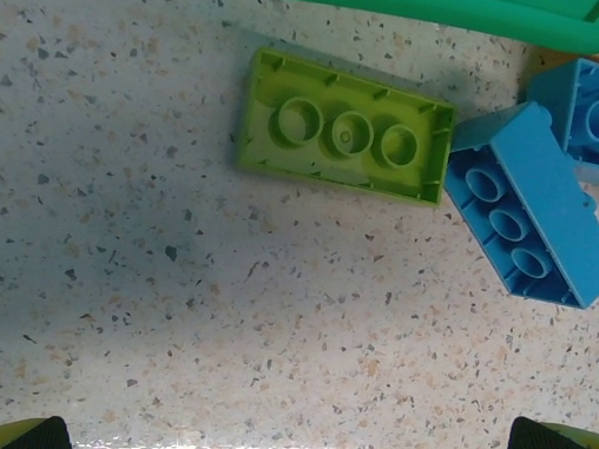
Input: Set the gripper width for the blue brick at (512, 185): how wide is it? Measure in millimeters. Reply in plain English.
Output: Something like 36 mm.
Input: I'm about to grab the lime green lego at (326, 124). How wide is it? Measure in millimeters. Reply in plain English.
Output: Just about 30 mm.
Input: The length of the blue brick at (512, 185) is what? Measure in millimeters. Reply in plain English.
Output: I'd put the blue brick at (512, 185) at 67 mm.
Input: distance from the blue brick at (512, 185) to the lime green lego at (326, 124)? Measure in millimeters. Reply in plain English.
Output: Best guess: 56 mm.
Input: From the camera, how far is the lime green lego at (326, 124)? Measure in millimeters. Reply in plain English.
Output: I'd estimate 134 mm.
